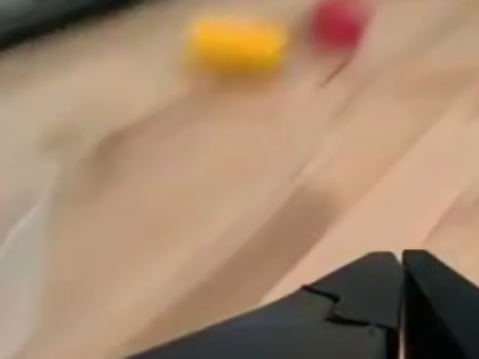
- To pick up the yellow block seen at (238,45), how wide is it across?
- roughly 3 cm
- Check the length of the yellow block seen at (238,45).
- roughly 6 cm
